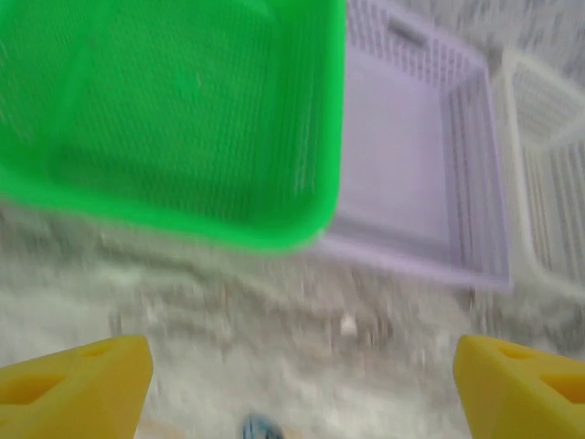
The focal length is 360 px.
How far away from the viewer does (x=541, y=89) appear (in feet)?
1.814

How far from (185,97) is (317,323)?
267 millimetres

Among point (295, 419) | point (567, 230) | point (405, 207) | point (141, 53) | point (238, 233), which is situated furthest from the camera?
point (567, 230)

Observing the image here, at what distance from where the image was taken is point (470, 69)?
0.512m

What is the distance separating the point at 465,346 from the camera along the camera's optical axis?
88 mm

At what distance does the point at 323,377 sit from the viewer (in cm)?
34.7

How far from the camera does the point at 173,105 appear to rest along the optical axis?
0.359 meters

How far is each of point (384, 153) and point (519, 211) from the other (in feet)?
0.567

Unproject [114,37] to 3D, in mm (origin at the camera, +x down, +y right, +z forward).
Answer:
(-181, -181, 352)

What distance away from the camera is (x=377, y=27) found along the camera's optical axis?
46.4cm

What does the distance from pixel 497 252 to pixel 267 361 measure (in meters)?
0.289

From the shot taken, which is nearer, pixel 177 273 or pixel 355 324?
pixel 177 273

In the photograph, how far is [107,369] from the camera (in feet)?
0.245

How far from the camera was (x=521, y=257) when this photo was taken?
1.260 feet

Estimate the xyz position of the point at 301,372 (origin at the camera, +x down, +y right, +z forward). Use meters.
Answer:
(0.145, 0.004, 0.339)

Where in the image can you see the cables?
(260, 427)

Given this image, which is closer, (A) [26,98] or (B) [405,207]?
(A) [26,98]

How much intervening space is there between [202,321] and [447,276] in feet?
0.763
